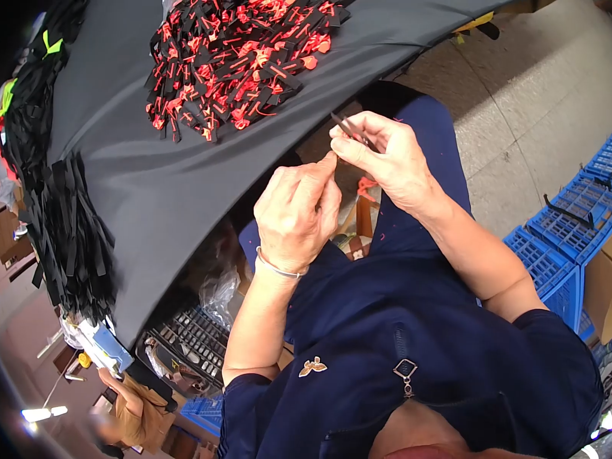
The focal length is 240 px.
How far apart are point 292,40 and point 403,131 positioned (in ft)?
0.498

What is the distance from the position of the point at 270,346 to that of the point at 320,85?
1.070ft

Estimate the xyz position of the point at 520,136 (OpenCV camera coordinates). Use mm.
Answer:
(1007, -451, 700)

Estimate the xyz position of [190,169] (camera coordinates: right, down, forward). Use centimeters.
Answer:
(-16.0, -8.0, 28.6)

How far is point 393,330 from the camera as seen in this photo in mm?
212

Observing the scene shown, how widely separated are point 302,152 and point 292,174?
0.195 feet

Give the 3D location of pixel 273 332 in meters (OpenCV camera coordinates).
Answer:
(-0.044, 0.132, 0.283)

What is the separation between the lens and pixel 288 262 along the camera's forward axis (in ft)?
0.778

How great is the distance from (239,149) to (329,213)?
13.4cm

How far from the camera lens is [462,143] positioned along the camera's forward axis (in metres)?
0.827

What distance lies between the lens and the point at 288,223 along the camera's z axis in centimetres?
19.7

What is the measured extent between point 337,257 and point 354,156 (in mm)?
246

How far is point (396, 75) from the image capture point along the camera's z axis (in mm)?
741

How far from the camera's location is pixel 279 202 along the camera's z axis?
0.682ft

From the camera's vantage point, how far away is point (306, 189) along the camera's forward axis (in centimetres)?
20.3

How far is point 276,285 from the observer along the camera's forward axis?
0.256 m

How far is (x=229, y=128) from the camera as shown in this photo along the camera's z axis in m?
0.262

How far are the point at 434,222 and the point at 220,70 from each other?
0.947 ft
